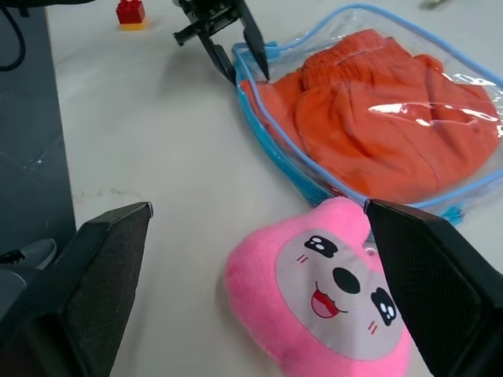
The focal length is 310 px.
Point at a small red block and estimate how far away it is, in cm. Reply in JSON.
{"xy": [129, 13], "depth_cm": 39.4}
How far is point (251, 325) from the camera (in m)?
0.14
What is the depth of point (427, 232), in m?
0.07
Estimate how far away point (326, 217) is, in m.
0.17
